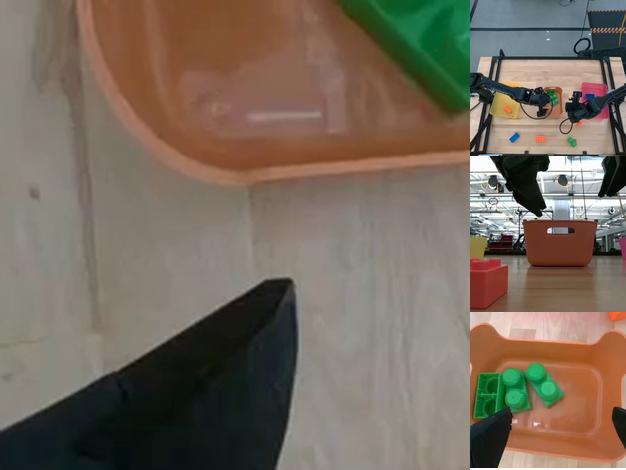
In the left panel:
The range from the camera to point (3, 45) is 9 inches.
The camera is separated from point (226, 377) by 3 inches.
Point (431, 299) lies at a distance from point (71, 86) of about 5 inches.
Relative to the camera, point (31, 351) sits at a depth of 9 inches.
